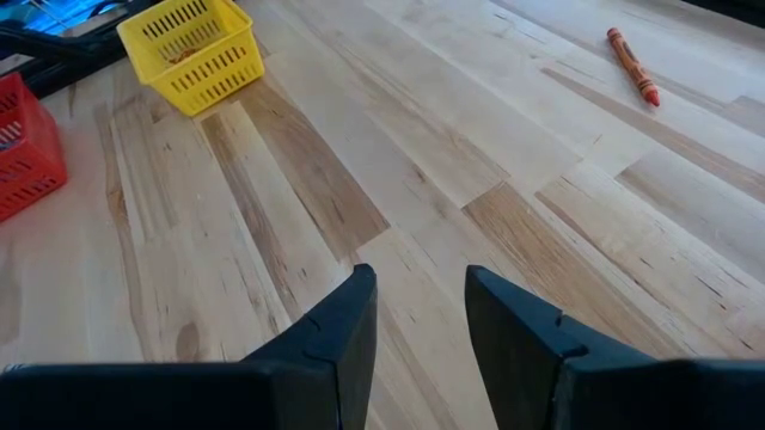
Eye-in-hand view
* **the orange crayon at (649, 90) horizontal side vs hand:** right
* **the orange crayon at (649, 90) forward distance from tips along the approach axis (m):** 0.194
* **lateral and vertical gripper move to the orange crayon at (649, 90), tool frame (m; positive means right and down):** (0.175, -0.043)
